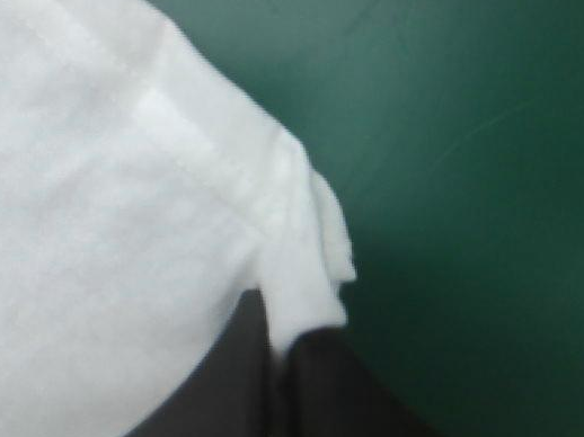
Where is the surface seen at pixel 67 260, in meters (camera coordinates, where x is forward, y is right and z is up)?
(0.106, -0.043, -0.008)

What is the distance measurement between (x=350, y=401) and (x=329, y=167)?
0.139 ft

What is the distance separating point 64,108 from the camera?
0.098 meters

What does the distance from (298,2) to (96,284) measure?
64 mm

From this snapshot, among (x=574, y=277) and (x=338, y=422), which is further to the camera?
(x=574, y=277)

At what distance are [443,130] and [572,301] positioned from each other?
1.74 inches

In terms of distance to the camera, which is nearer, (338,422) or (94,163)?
(338,422)

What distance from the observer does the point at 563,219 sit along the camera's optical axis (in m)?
0.110

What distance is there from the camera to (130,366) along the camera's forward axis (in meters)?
0.112

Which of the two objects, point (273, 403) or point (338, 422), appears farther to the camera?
point (273, 403)

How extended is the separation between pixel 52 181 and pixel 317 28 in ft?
0.180

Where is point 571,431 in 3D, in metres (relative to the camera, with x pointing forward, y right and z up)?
(0.121, 0.057, -0.044)

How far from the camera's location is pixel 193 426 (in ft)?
0.231

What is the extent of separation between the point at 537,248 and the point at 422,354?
0.030 meters

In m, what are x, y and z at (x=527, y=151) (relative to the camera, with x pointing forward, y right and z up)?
(0.105, 0.044, 0.013)

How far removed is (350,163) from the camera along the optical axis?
4.04 inches

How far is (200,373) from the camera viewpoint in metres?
0.084

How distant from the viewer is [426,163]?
10.4 cm

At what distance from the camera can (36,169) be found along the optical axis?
0.327 ft

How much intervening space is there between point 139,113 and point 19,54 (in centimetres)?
2.2

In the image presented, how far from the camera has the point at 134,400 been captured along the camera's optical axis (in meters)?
0.114
